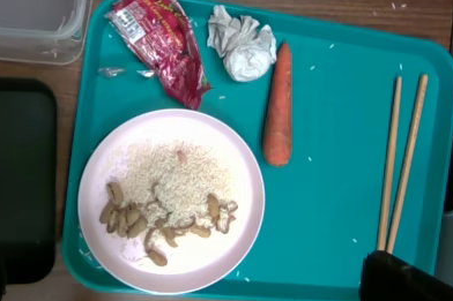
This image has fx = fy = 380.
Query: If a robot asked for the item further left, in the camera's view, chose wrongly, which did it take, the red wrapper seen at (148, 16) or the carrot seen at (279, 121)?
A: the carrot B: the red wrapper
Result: A
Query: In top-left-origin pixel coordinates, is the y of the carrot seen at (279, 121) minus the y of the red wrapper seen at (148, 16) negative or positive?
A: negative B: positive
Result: B
